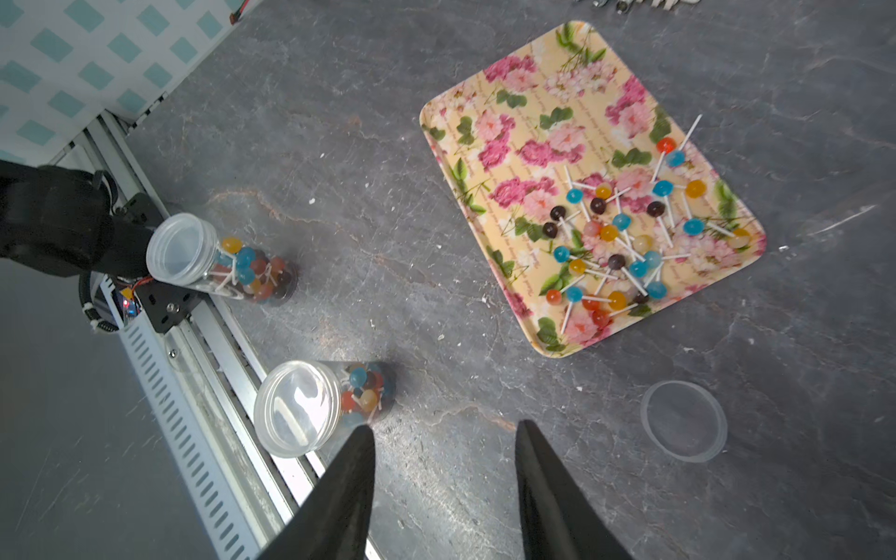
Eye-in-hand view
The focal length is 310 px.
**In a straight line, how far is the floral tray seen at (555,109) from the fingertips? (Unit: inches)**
about 13.9 inches

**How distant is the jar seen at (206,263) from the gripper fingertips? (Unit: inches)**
about 10.2 inches

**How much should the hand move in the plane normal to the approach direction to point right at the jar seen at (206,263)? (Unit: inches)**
left by 7.7 inches, then down by 0.9 inches

